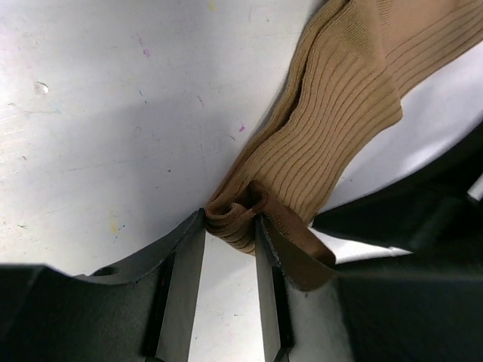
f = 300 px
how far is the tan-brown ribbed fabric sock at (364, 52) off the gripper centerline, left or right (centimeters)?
right by 6.8 cm
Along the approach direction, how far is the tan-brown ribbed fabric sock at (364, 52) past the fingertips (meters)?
~0.065 m
